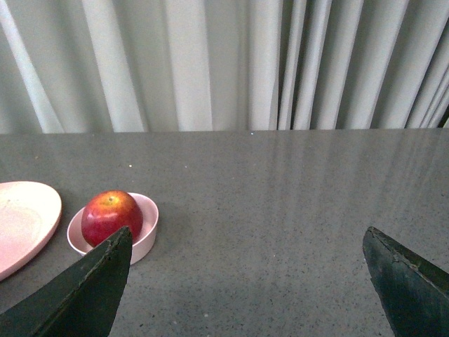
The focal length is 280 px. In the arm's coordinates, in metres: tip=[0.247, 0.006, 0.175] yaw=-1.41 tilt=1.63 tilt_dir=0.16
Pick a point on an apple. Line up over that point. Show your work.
Apple: pixel (111, 216)
Going straight down, the gripper lands: below the picture
Error right in the picture ≈ -0.156 m
Error up in the picture ≈ 0.211 m
Picture right, in the arm's axes = (cos(yaw), sin(yaw)) = (cos(-1.41), sin(-1.41)) = (0.160, -0.987)
Picture up, in the arm's axes = (-sin(yaw), cos(yaw)) = (0.987, 0.160)
Move = error right × picture right + error up × picture up = -0.156 × (0.160, -0.987) + 0.211 × (0.987, 0.160) = (0.183, 0.188) m
Goal = tip + move = (0.247, 0.006) + (0.183, 0.188) = (0.430, 0.194) m
Length of the move = √(0.183² + 0.188²) = 0.262 m
Lined up before the move (within 0.02 m)? 0.262 ≥ 0.02, so no
